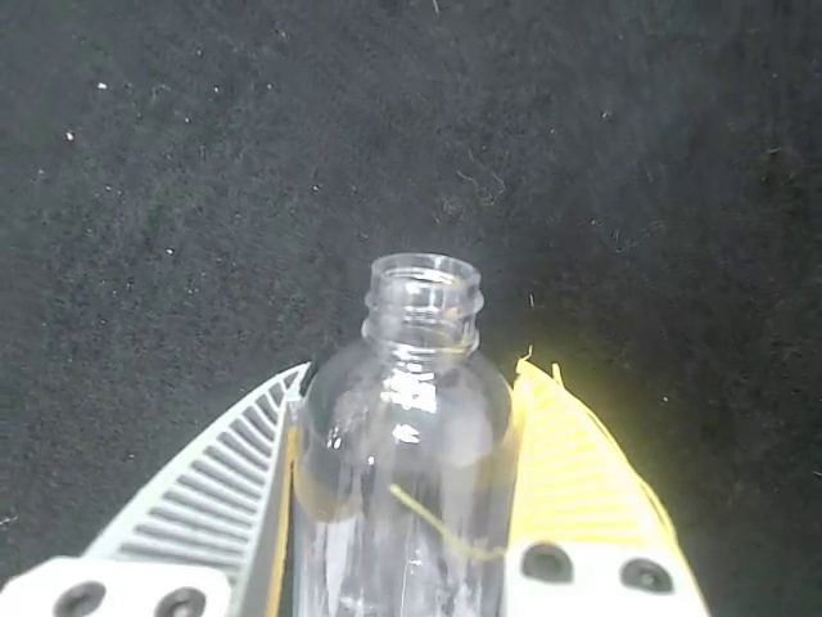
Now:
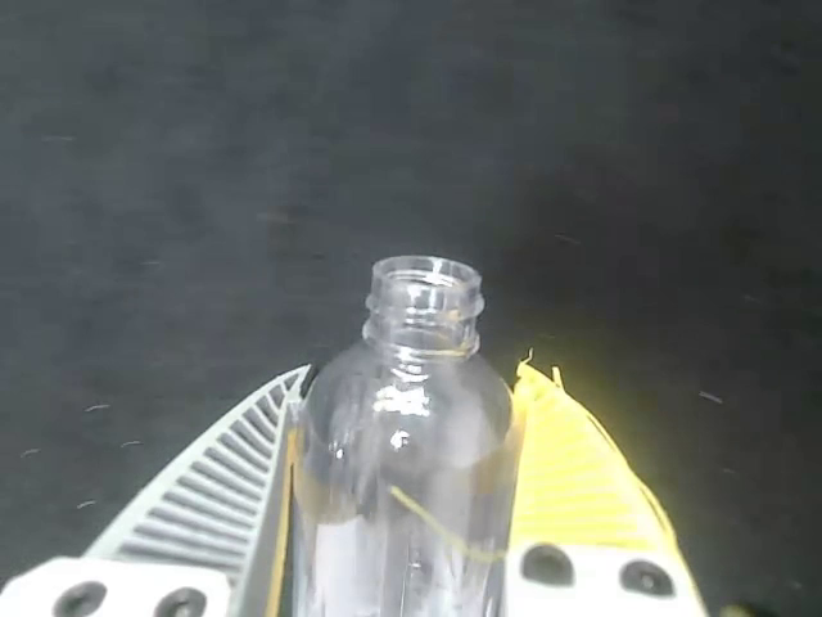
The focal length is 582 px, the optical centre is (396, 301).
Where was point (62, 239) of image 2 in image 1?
[296, 280]
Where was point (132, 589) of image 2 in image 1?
on the gripper
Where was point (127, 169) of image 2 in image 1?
[389, 217]
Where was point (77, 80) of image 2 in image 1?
[359, 116]
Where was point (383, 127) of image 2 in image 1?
[691, 213]
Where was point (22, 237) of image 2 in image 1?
[253, 271]
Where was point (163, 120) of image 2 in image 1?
[442, 171]
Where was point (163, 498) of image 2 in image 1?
on the gripper
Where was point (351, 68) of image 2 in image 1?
[670, 145]
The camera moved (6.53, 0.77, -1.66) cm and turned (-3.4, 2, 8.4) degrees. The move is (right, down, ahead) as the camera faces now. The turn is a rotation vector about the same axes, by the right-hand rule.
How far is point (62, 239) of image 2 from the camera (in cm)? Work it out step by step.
Match in image 1: (296, 280)
Lens distortion: small
With the camera's turn undone = (296, 280) rotated by (3.4, -2, -8.4) degrees = (270, 262)
Shift in x = 270 - 62 = 208 px
Pixels from centre = 270 - 396 = -126 px
Depth = (focal length · move right - pixels from centre · move ahead) / shift = (582 · 6.53 - (-126) · (-1.66)) / 208 = (3800.46 - 209.16) / 208 = 3591.3 / 208 = 17.3 cm
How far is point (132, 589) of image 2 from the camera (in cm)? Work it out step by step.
Match in image 1: it moves with the camera, so can't triangulate
Estimated depth ≈ 7.1 cm
